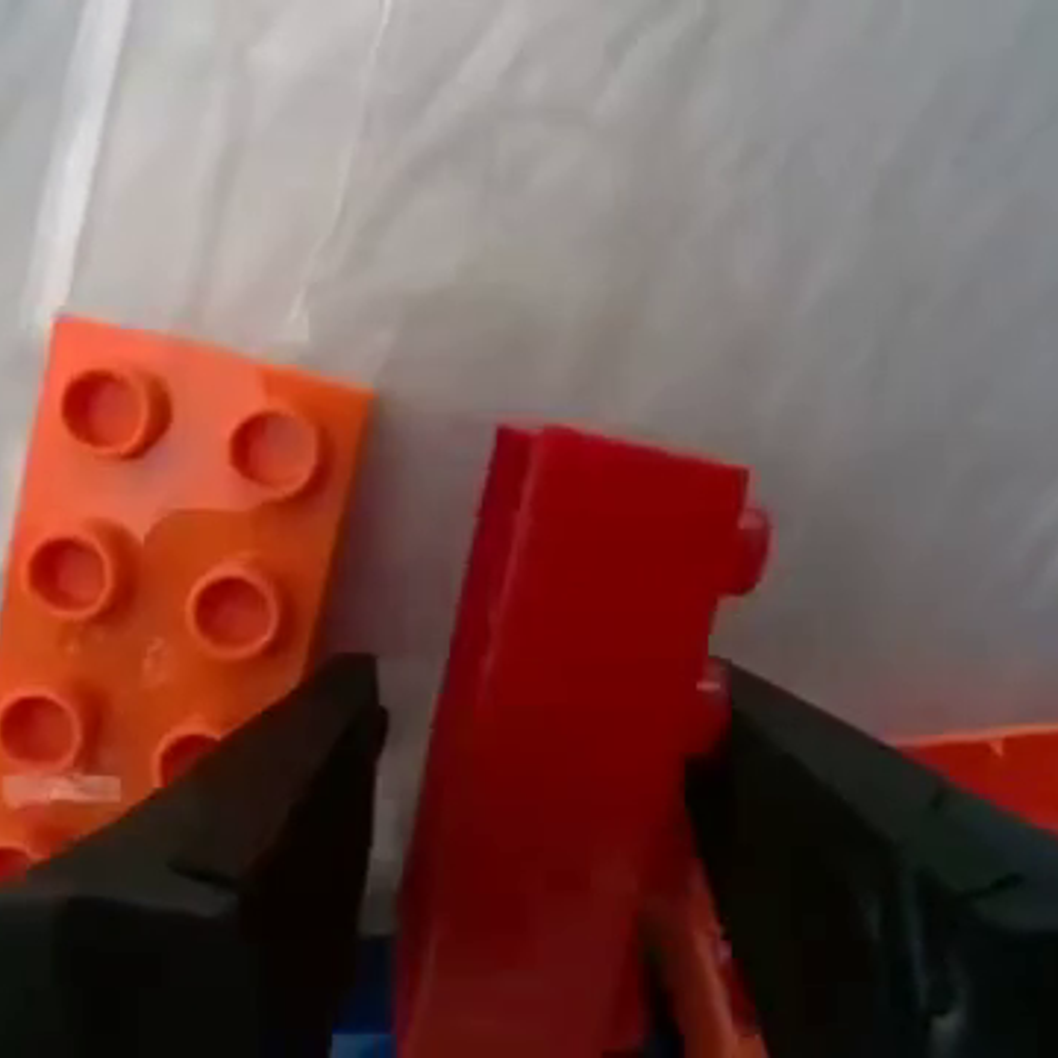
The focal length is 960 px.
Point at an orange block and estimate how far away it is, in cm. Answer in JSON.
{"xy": [189, 465], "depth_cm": 9.6}
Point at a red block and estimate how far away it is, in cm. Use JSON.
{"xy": [621, 542], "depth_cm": 8.2}
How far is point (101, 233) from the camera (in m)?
0.109
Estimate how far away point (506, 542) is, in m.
0.084
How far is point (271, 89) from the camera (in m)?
0.107
